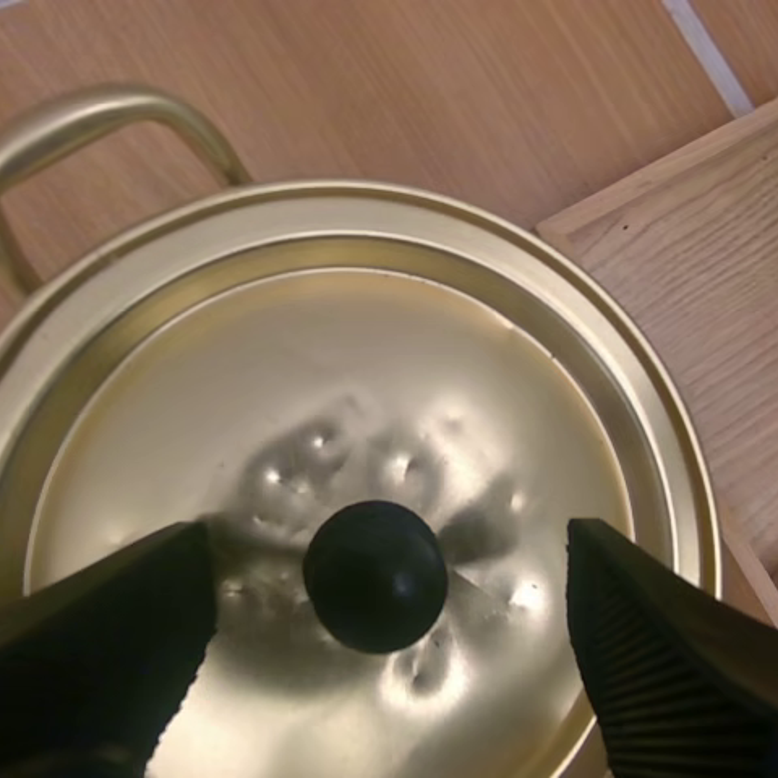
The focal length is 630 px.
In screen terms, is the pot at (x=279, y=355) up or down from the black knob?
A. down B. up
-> B.
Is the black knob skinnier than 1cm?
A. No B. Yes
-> A.
